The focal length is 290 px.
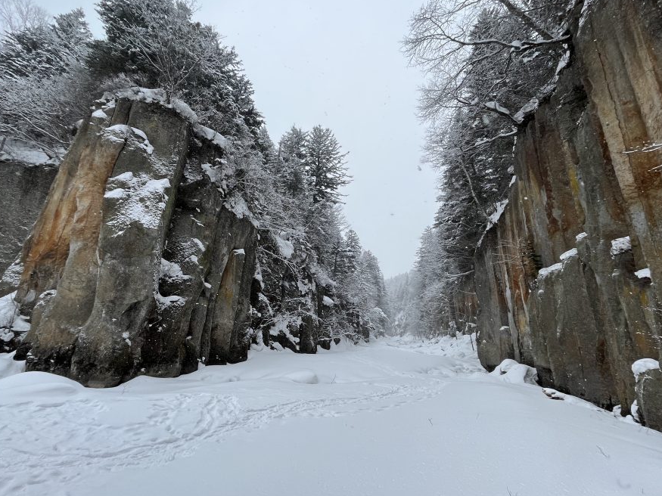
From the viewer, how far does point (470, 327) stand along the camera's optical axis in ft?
86.2

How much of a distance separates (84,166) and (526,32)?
13385mm

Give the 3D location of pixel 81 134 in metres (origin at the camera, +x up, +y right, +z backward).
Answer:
(3.69, -8.07, -9.30)

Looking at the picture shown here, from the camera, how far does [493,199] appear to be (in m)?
17.1

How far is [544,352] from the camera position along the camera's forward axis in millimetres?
9099

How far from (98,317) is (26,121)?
1201 cm

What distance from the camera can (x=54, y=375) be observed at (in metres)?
5.64

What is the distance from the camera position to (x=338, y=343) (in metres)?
24.9

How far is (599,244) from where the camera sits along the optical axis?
20.0ft

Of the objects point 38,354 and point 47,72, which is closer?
point 38,354

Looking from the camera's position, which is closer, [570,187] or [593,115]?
[593,115]

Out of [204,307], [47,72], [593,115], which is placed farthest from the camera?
[47,72]

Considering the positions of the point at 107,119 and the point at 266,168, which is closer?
the point at 107,119

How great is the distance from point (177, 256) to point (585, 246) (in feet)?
36.0

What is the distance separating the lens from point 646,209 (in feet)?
15.7

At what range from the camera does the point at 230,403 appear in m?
5.83

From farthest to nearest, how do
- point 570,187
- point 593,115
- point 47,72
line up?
point 47,72 → point 570,187 → point 593,115

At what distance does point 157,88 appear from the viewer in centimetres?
957

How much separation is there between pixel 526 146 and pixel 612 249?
5.19 metres

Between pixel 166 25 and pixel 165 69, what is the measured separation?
1826 millimetres

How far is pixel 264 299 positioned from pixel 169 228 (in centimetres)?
698

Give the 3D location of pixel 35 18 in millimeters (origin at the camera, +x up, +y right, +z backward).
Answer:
(13962, -17917, -17177)

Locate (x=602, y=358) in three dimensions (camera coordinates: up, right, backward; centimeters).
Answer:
(-243, 602, -663)
